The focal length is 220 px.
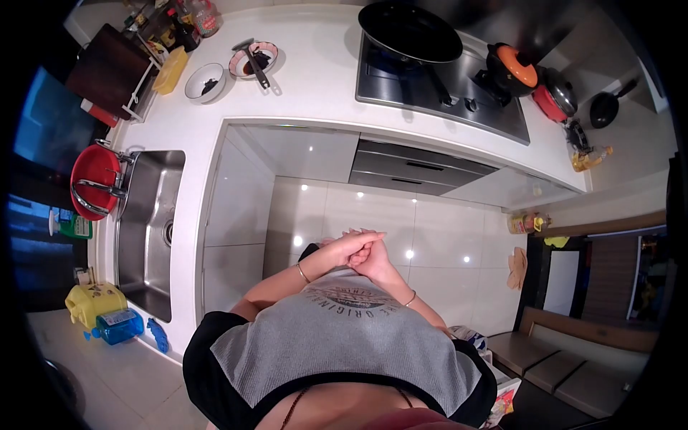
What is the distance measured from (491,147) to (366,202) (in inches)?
35.90

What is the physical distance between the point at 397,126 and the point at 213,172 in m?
0.577

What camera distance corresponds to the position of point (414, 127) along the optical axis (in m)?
0.616

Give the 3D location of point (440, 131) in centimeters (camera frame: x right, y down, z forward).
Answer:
(29.1, -23.8, 61.8)

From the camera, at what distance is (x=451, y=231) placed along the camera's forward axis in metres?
1.454

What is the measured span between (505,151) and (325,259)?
731 mm

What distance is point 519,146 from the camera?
633 mm

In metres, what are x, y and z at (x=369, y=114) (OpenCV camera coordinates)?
(0.068, -0.275, 0.611)

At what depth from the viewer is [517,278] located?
148.2 cm

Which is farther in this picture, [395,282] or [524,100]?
[524,100]

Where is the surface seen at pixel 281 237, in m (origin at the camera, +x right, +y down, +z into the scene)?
(-0.410, 0.187, 1.336)

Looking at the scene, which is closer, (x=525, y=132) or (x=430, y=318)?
(x=430, y=318)

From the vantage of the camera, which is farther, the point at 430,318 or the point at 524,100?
the point at 524,100

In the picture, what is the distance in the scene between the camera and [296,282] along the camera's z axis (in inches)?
15.88

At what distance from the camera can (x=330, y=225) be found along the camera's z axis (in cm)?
140.8

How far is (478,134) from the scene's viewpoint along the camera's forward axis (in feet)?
2.017

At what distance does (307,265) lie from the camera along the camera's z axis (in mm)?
419

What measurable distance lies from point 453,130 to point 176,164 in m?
1.095

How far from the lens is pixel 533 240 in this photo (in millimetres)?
1547

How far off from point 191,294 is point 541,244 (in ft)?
8.745

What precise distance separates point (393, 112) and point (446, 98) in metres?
0.227
